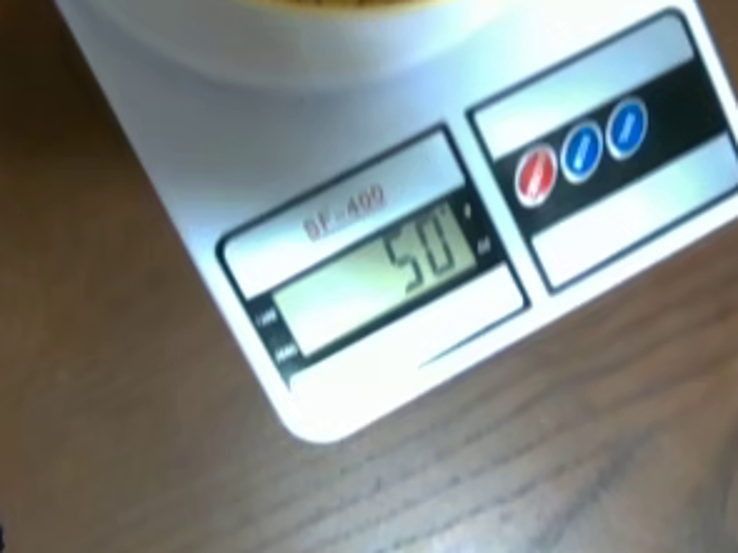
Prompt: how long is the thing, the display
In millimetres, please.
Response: 52mm

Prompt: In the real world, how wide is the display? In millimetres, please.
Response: 19mm

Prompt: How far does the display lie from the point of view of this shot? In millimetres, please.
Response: 212mm

